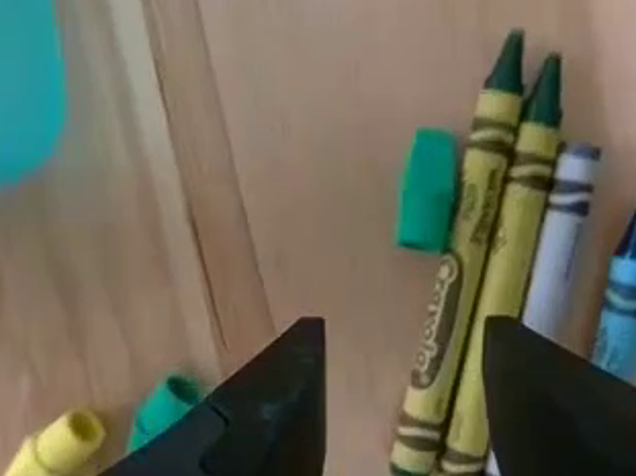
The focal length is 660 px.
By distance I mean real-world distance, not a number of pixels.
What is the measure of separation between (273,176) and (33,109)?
0.048 m

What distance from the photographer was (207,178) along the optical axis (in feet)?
0.462

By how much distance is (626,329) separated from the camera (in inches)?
5.08

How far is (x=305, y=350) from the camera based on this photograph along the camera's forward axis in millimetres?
92

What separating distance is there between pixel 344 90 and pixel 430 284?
1.73 inches

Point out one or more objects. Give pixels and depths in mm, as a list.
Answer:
- short teal stub [426, 188]: 131 mm

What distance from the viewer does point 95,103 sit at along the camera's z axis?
0.466 ft

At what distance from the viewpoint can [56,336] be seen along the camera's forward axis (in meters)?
0.147

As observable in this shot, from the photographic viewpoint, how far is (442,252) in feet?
0.438

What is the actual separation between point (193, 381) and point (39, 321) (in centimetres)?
3.6

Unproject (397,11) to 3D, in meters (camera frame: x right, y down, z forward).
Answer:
(0.016, -0.046, 0.134)

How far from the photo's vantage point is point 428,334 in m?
0.134

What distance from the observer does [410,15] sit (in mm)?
133

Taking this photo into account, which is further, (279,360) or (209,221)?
(209,221)

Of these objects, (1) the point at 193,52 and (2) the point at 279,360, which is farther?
(1) the point at 193,52

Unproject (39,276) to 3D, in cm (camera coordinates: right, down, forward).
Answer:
(-6.0, 0.8, 14.7)

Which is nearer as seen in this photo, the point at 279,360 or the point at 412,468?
the point at 279,360

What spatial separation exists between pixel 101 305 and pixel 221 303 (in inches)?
1.05
